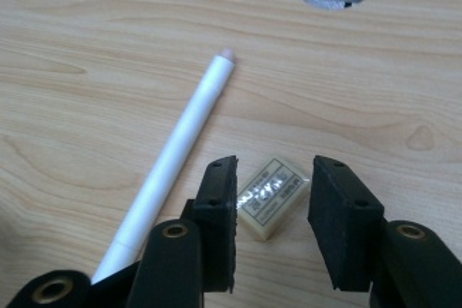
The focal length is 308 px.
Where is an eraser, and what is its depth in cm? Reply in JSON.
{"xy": [273, 197], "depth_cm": 13.3}
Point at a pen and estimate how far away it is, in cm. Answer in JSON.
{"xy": [178, 149], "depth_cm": 15.3}
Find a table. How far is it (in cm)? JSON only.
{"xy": [404, 85], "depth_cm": 16.2}
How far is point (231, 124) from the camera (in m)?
0.166
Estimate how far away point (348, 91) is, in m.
0.165
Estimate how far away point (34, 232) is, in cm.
15.6
